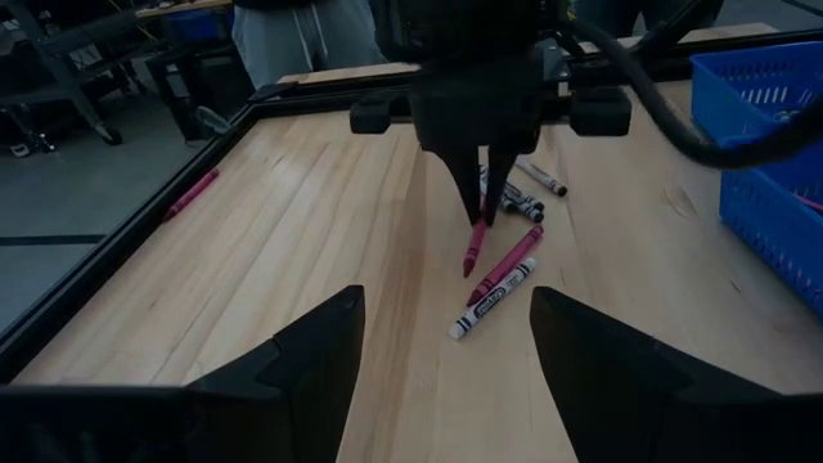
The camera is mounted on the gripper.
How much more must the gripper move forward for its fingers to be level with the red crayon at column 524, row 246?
Roughly 7.3 in

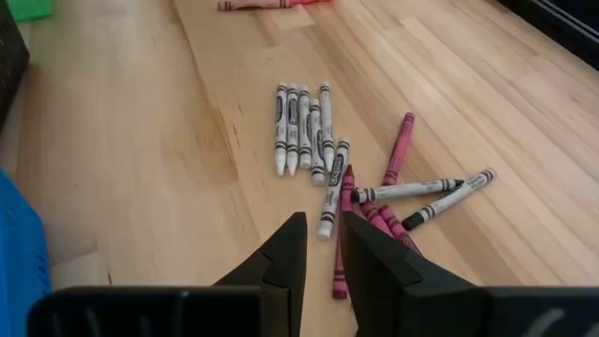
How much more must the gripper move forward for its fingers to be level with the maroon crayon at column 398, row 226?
Roughly 2.8 in

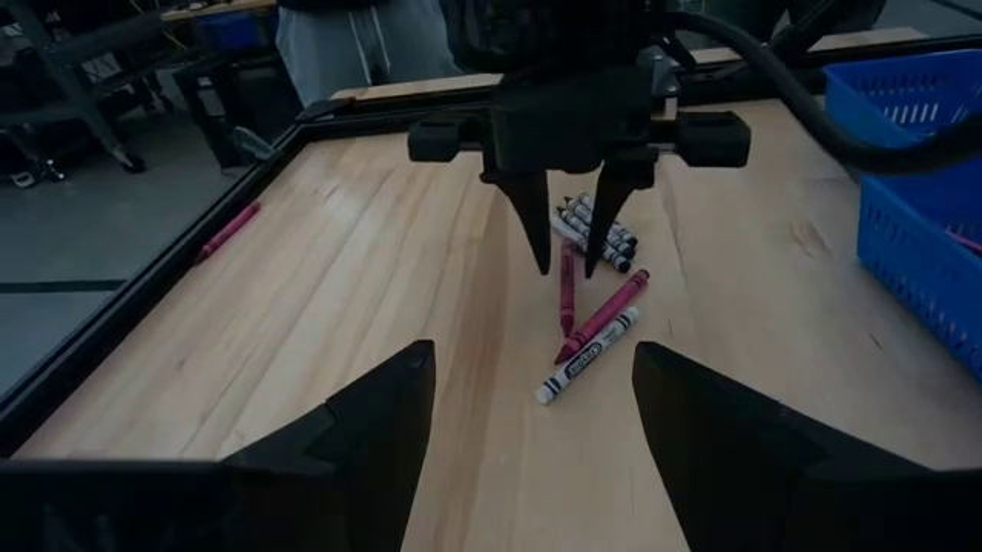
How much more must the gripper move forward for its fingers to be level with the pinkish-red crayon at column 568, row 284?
Roughly 8.0 in

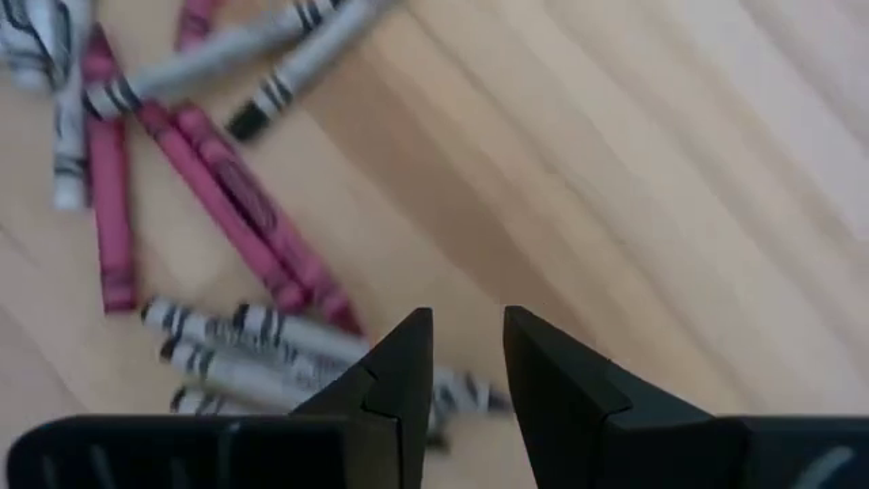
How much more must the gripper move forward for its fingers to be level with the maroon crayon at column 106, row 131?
Roughly 1.7 in

